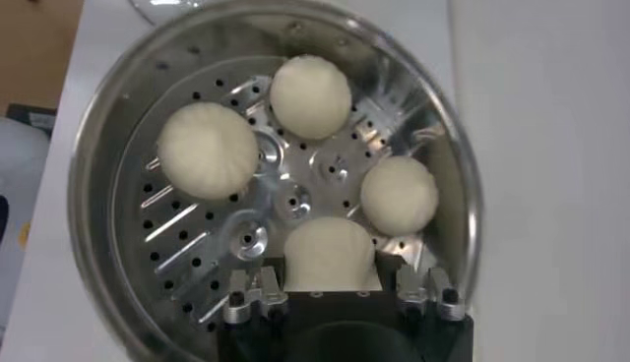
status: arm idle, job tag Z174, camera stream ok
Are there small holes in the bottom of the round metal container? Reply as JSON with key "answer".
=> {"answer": "yes"}
Work out which of the spot at column 207, row 150 and the spot at column 459, row 107 is closer to the camera. Tell me briefly.
=> The spot at column 207, row 150 is in front.
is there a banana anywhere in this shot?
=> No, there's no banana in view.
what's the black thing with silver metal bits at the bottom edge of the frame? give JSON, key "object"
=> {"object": "gripper"}
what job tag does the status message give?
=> The job tag is Z174.
Which is the closer of the two, the spot at column 491, row 84 or the spot at column 298, row 98? Tell me briefly.
=> The spot at column 298, row 98.
Tell me if the spot at column 451, row 132 is farther away than the spot at column 79, row 88. True or false?
=> False
How long would a straight line from the spot at column 324, row 305 to the spot at column 207, row 150 be? Answer in centimetres. A rough figure will do. Tell me briefly.
=> Around 14 centimetres.
